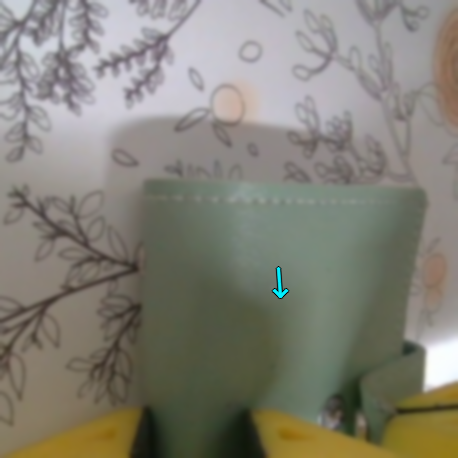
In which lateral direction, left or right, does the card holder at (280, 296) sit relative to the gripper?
Should be right.
